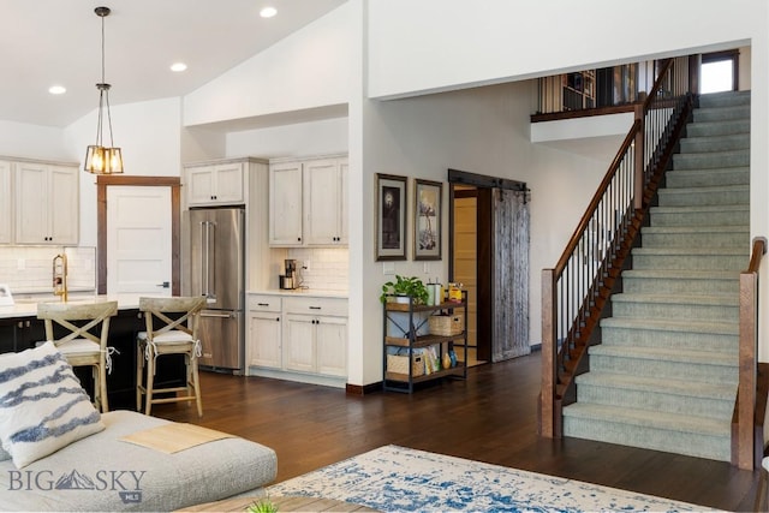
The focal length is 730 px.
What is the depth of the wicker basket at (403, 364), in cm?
702.0
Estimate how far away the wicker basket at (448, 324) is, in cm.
746.9
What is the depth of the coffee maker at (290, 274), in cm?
812.5
